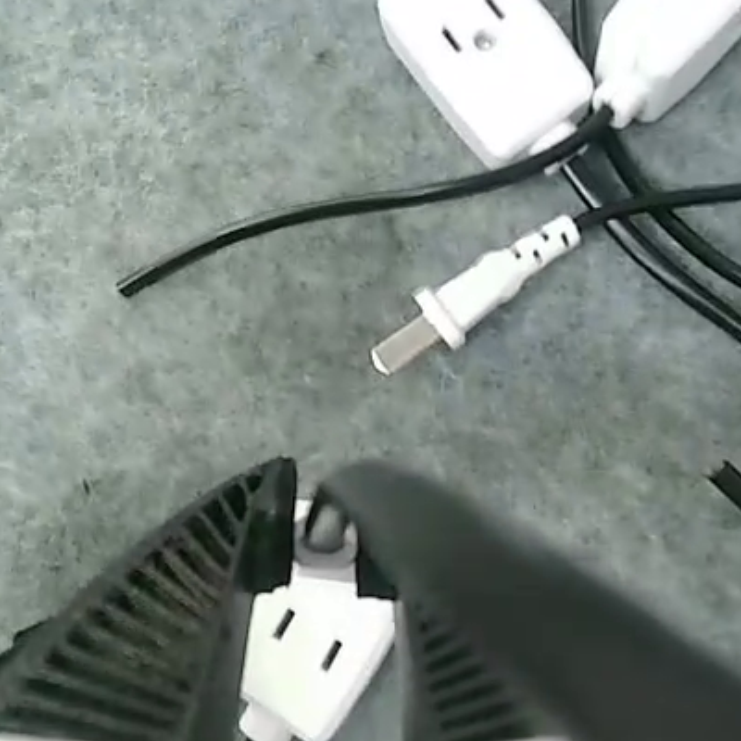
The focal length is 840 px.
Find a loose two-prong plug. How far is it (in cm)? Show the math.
Pixel: (467, 299)
Edge pixels: (371, 356), (581, 239)
Size in the image = √((581 − 371)² + (356 − 239)²) = 240 px
True size ≈ 5.8 cm
Distance from the camera = focal length × true size ÷ size in the image = 840 × 5.8 ÷ 240 = 20.3 cm
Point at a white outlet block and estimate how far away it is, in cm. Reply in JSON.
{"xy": [310, 643], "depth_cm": 19.6}
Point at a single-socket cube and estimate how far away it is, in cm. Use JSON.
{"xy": [486, 39], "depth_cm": 20.5}
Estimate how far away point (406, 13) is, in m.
0.208
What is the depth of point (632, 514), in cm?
20.0
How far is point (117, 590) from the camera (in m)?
0.100
